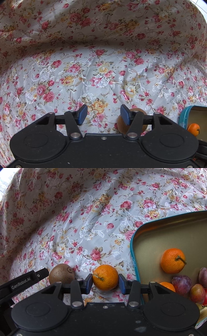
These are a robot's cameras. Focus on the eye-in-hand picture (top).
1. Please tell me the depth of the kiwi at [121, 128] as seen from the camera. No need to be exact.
0.15 m
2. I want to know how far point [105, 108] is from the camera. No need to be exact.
0.19 m
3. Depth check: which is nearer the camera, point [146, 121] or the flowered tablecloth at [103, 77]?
Point [146, 121]
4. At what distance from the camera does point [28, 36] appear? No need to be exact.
0.18 m
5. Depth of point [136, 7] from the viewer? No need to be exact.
0.16 m
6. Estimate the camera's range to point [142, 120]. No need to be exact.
0.08 m
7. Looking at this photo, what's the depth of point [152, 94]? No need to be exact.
0.21 m
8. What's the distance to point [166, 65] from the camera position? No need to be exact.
0.24 m
